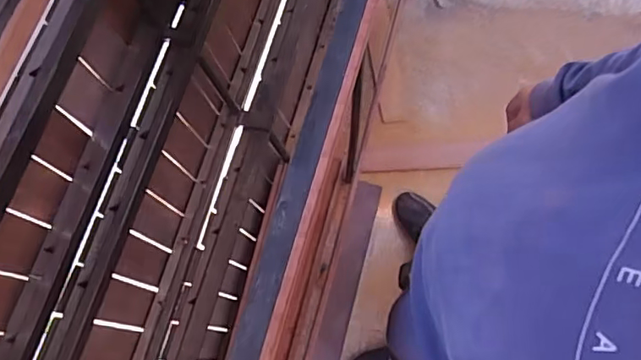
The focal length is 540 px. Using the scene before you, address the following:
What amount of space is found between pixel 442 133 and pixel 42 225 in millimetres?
1031

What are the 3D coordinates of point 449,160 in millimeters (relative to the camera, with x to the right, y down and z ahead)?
(326, -53, 1440)

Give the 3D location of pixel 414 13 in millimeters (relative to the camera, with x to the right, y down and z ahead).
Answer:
(265, -482, 1559)

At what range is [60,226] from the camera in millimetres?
797

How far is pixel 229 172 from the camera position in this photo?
116.4 centimetres

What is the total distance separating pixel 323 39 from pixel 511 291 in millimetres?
1309

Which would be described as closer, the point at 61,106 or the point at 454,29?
the point at 61,106

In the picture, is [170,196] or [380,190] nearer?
[170,196]

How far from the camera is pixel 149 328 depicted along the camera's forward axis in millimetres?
1045

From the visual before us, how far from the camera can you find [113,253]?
0.863m

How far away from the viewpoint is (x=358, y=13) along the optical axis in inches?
25.44

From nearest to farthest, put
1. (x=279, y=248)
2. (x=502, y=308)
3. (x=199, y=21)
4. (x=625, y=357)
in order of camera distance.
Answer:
(x=625, y=357) < (x=502, y=308) < (x=279, y=248) < (x=199, y=21)

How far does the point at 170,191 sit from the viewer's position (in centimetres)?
105.0

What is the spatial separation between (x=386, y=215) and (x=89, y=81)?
2.762 feet

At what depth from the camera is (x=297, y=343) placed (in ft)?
4.244

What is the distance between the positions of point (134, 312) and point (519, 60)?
4.003ft

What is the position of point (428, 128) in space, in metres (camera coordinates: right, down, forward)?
(0.279, -0.142, 1.469)

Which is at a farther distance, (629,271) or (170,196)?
(170,196)

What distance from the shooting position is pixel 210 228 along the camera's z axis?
1.141 metres

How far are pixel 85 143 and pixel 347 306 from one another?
2.496ft

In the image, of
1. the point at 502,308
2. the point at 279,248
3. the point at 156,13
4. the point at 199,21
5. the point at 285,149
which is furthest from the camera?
the point at 285,149

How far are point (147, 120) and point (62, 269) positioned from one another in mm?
271

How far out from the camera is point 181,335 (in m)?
1.082
